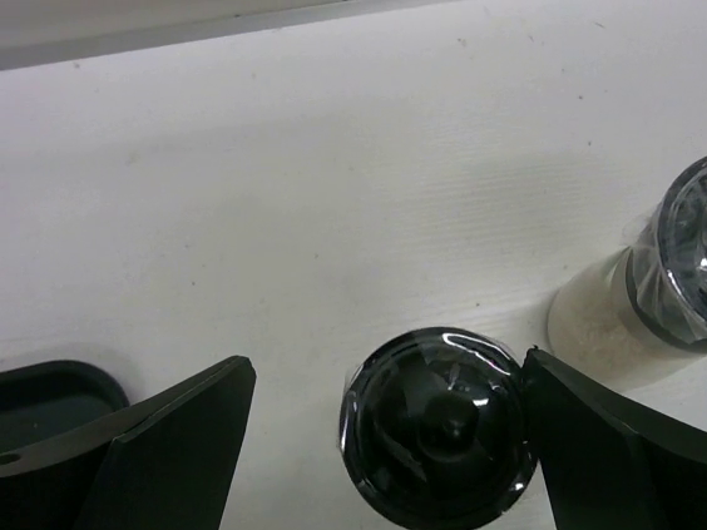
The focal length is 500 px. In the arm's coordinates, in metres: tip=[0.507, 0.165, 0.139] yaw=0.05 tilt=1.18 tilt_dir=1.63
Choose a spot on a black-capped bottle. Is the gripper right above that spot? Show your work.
Black-capped bottle: pixel (439, 429)
Spot straight below the gripper: (386, 365)
Gap right in the picture ≈ 0.015 m
Gap up in the picture ≈ -0.020 m
Picture right, in the arm's axes = (cos(yaw), sin(yaw)) = (cos(0.05), sin(0.05)) = (0.999, 0.050)
Picture up, in the arm's axes = (-sin(yaw), cos(yaw)) = (-0.050, 0.999)
Move = gap right × picture right + gap up × picture up = 0.015 × (0.999, 0.050) + (-0.020) × (-0.050, 0.999) = (0.016, -0.019) m
Goal = tip + move = (0.507, 0.165) + (0.016, -0.019) = (0.523, 0.146) m
Distance to move = √(0.016² + (-0.019)²) = 0.025 m
Lined up (within 0.02 m)? 0.025 ≥ 0.02, so no
